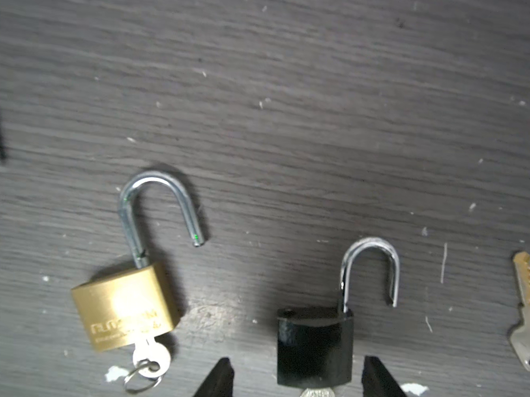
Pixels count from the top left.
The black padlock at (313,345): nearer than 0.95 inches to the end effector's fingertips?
Yes.
